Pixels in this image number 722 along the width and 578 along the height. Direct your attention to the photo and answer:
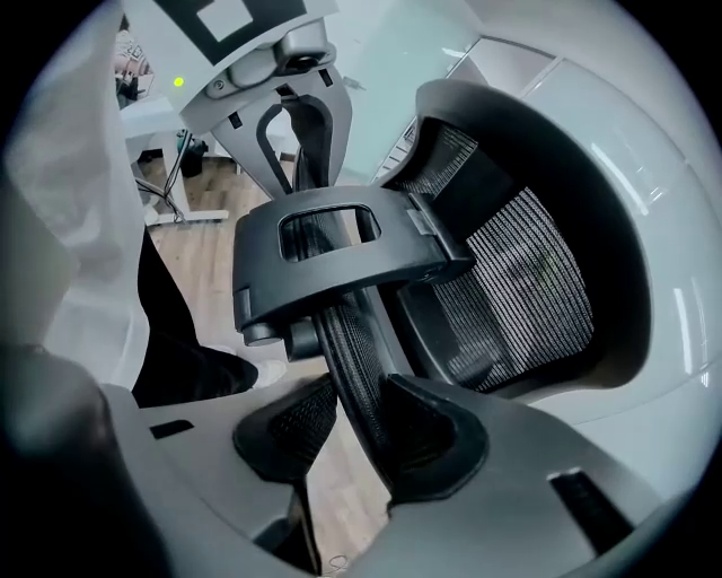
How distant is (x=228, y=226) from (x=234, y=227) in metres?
0.039

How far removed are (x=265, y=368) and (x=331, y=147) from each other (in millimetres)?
832

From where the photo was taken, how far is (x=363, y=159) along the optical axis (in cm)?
169.9

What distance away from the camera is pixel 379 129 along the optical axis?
1389mm

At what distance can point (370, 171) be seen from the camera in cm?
186.7

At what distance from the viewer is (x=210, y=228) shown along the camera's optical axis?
809 millimetres

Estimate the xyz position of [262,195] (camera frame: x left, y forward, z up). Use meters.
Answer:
(0.759, 1.103, 0.701)

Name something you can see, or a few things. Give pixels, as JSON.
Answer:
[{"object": "grey bracket", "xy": [340, 254]}]

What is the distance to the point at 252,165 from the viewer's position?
0.324 feet

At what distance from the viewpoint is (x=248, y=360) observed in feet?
2.202

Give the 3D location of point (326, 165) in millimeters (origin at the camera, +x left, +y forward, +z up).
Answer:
(32, 134, 111)

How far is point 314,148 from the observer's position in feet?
0.414

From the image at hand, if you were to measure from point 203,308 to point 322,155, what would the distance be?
92.1 cm

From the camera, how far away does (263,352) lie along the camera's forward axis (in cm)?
71.4
